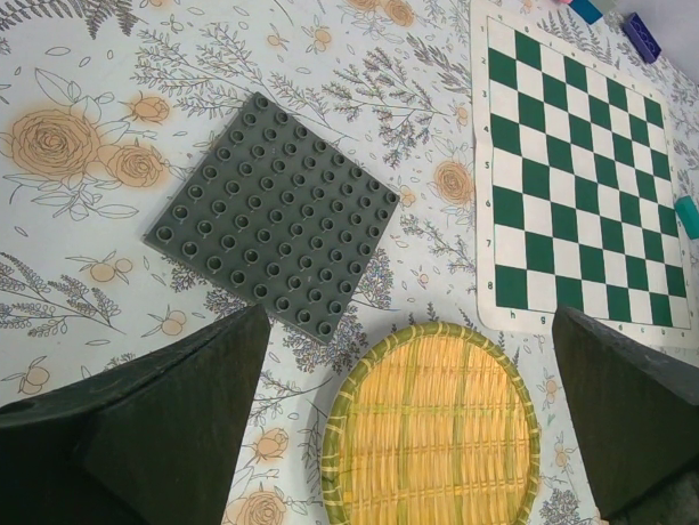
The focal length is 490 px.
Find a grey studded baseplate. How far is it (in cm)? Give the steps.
Pixel: (271, 221)
Opposite edges: (198, 166), (366, 263)
Apparent size = sqrt((366 - 198)**2 + (263 - 166)**2) = 194 px
Physical size ~ 12.5 cm
Distance = focal length * physical size / apparent size = 490 * 12.5 / 194 = 31.6 cm
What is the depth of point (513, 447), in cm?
37.2
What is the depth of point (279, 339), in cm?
31.4
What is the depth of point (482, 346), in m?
0.370
